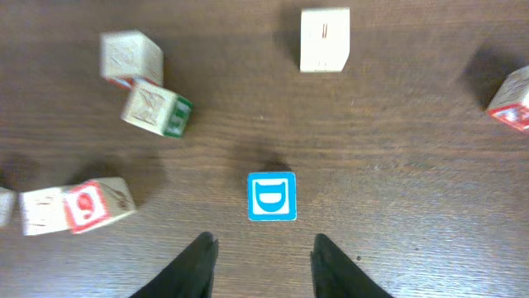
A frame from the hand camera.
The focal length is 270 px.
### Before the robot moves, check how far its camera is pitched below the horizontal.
83°

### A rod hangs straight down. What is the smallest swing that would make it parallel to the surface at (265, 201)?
87°

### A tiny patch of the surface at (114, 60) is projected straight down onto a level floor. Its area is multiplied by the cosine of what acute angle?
2°

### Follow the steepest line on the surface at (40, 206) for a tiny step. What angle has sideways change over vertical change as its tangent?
90°

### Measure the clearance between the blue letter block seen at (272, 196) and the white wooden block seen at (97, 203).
0.09 metres

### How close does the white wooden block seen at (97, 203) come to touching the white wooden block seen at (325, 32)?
0.16 metres

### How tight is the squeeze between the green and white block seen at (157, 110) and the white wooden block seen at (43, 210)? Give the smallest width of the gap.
0.06 metres

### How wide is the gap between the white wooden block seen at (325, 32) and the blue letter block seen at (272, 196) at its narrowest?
0.08 metres

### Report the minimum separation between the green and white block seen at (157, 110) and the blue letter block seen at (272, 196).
0.06 metres

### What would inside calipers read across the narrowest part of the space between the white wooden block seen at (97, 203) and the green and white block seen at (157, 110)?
0.04 metres

